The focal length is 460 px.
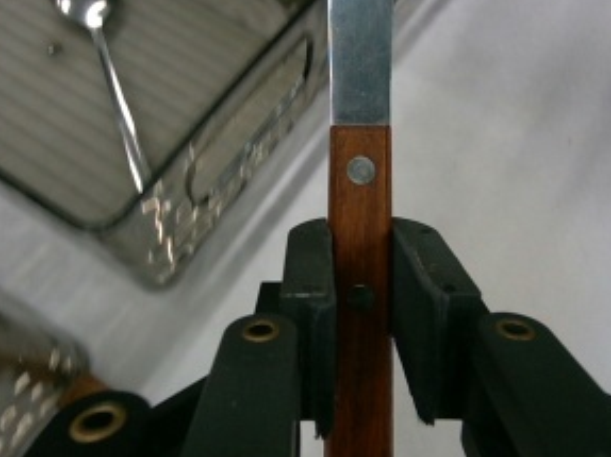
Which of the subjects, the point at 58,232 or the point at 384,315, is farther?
the point at 58,232

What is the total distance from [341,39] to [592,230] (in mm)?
203

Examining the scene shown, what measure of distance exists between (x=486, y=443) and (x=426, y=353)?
1.5 centimetres

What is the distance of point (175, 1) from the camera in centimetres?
26.8

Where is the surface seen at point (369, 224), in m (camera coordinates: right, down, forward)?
(0.012, -0.001, 0.088)

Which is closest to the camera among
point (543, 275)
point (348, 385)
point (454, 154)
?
point (348, 385)

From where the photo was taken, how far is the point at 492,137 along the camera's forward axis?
247mm

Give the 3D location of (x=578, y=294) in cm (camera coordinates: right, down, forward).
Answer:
(13.1, 3.2, 21.6)

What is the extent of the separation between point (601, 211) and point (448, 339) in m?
0.212

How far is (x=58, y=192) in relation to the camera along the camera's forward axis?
21.8 cm

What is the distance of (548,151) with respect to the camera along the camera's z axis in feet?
0.807

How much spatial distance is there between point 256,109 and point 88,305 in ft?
0.363

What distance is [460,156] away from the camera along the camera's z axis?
0.793 feet

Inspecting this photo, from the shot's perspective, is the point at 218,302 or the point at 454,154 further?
the point at 454,154

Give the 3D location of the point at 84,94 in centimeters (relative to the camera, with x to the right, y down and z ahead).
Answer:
(-11.3, -6.9, 24.0)

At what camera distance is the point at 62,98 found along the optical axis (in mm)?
238

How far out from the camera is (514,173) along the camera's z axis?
0.240 meters

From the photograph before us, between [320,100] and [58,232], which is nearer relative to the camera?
[58,232]

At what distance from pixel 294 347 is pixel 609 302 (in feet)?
0.695

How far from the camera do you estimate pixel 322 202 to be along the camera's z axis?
8.93 inches

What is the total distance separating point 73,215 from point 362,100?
17.4cm

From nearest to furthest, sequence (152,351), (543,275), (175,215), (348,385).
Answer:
(348,385) < (175,215) < (152,351) < (543,275)

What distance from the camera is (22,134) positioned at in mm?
229
